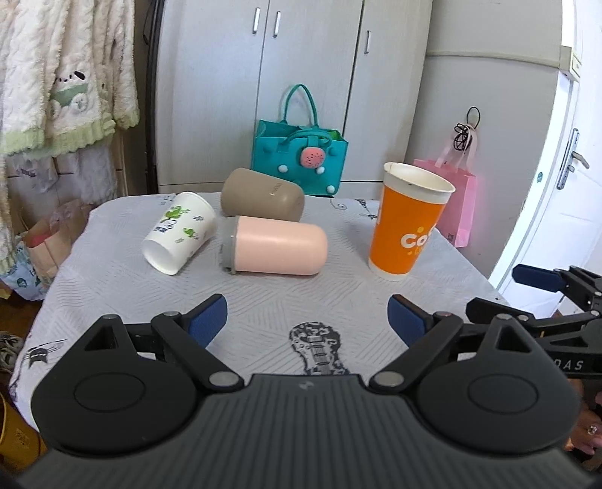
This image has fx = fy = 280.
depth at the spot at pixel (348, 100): 981 millimetres
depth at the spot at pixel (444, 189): 307 millimetres
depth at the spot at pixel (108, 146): 768 millimetres
